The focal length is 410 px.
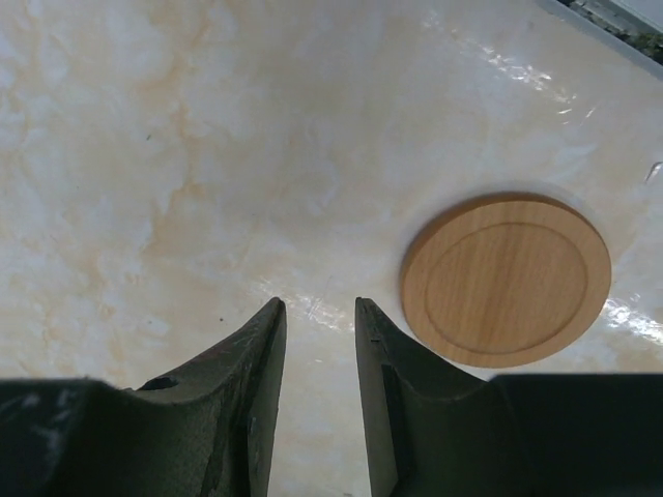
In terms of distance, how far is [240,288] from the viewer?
7.92 inches

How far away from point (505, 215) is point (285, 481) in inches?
8.93

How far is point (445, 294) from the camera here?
18.3 cm

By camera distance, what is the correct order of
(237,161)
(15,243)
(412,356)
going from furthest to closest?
(15,243) > (237,161) > (412,356)

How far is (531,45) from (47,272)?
0.797 feet

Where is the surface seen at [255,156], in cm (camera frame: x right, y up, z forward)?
(-3.2, 4.0, 16.9)

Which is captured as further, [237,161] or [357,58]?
[237,161]

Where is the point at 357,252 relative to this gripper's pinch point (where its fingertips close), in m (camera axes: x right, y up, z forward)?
(0.016, 0.020, 0.036)

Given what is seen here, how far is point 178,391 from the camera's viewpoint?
0.07m

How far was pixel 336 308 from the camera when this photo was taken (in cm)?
20.1

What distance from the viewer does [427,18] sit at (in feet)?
0.46

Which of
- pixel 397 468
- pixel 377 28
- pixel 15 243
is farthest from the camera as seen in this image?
pixel 15 243

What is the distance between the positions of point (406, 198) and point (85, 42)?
14.0cm

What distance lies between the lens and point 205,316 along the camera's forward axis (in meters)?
0.21

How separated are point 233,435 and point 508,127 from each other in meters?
0.14

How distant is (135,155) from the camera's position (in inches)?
6.85

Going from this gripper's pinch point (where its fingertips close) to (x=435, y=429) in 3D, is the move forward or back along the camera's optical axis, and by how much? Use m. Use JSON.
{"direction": "back", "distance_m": 0.099}

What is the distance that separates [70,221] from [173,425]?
184 millimetres

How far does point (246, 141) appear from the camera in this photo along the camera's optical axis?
166 millimetres

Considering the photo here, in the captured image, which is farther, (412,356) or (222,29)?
(222,29)

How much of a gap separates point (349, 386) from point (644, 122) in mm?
179

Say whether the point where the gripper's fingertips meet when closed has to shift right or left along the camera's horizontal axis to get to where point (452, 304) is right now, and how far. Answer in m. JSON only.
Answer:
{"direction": "right", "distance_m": 0.059}

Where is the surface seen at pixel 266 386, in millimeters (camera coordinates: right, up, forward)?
(-16, -34, 101)

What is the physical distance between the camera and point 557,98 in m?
0.15

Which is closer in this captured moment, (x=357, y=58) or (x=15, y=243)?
(x=357, y=58)

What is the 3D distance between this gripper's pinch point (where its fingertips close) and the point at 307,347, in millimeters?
73

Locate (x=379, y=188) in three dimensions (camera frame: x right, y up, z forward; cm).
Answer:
(2.0, 2.6, 17.0)
